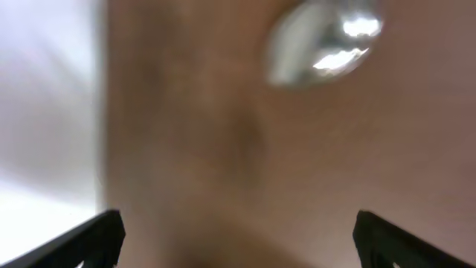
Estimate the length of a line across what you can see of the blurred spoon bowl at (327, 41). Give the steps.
Actual span ≈ 5.8 cm
Edge pixels: (268, 44), (370, 44)
Span in the image = 370 − 268 = 102 px
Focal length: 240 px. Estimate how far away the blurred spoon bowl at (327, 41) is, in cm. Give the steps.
Depth = focal length × actual span / span in the image = 240 × 5.8 / 102 = 13.6 cm
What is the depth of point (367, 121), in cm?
14.5
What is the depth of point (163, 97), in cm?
21.3
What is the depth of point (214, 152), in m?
0.21
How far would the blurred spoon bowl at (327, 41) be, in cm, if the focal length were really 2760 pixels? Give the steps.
Depth = focal length × actual span / span in the image = 2760 × 5.8 / 102 = 156.9 cm
